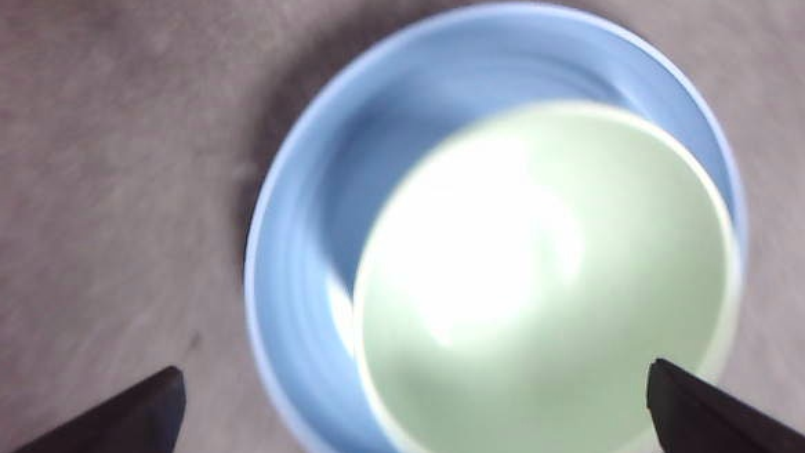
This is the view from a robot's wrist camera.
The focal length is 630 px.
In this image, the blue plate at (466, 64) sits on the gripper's right.
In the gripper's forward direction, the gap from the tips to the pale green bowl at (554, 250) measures 13.3 cm.
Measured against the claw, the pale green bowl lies right.
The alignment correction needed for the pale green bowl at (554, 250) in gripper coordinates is 5.4 cm right and 2.7 cm down.
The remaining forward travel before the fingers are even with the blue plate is 13.6 cm.
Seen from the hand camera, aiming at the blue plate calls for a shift up.
